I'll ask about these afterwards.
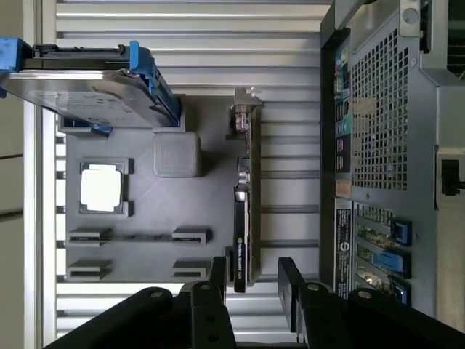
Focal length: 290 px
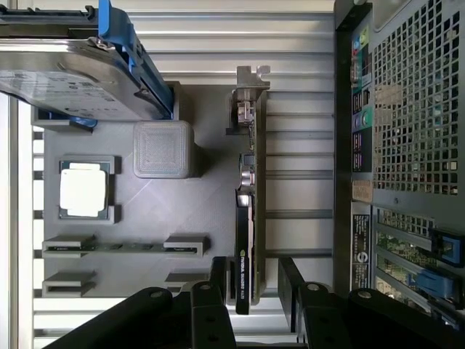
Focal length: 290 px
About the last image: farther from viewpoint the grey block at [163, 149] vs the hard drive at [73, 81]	the hard drive
